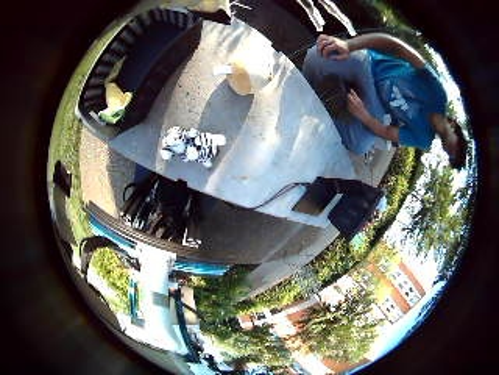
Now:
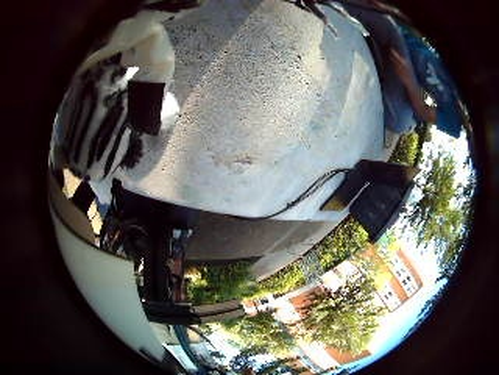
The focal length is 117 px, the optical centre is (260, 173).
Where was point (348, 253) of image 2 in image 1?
[346, 268]
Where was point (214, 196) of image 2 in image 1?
[230, 192]
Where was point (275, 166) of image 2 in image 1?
[256, 180]
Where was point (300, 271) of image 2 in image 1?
[297, 285]
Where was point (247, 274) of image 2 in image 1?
[244, 279]
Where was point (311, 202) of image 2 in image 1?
[283, 202]
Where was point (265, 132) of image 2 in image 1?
[251, 167]
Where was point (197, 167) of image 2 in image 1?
[225, 179]
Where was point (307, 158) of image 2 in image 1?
[273, 177]
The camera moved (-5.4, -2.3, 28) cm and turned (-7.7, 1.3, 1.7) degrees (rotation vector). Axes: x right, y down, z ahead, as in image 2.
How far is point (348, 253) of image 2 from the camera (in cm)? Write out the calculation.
Match in image 1: (346, 268)
Lens distortion: too large to triangulate
Depth ≈ 299.7 cm
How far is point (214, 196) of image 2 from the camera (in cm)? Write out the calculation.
Match in image 1: (230, 192)
Lens distortion: small
Corrected for the turn = (230, 192) rotated by (7.7, -1.3, -1.7) degrees = (228, 177)
Parallax in y = 177 - 196 = -19 px
Pixels from centre = 177 - 173 = 4 px
Depth = (focal length · move down - pixels from centre · move ahead) / parallax = (117 · (-2.3) - 4 · 28) / (-19) = (-269.1 - 112) / (-19) = -381.1 / (-19) = 20.1 cm
